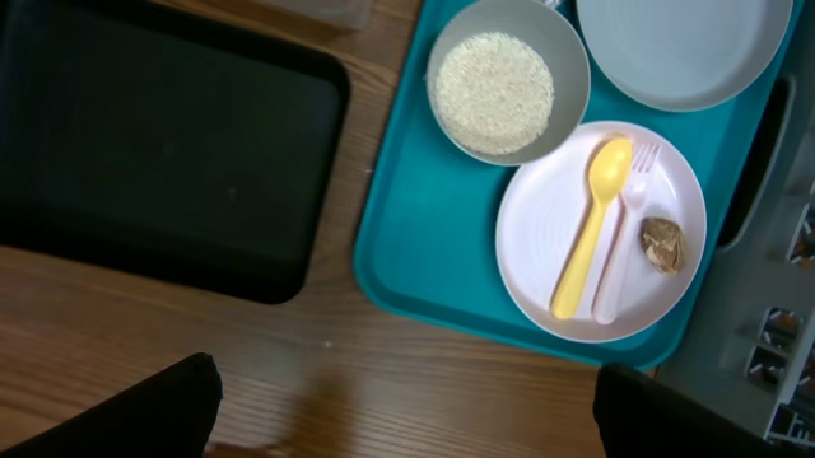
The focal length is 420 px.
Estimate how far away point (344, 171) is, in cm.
33.8
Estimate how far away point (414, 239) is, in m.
0.348
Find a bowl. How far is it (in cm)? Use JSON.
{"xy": [522, 18], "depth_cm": 30.5}
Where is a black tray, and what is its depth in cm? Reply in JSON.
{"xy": [173, 112], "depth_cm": 31.9}
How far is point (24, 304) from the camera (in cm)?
32.6
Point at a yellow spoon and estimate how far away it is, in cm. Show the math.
Position in the image: (609, 169)
Edge pixels: (555, 314), (621, 138)
Size in pixels = sqrt((621 - 555)^2 + (314 - 138)^2) = 188 px
Actual size ≈ 15.8 cm
Distance from the camera = focal length * actual size / size in pixels = 420 * 15.8 / 188 = 35.3 cm
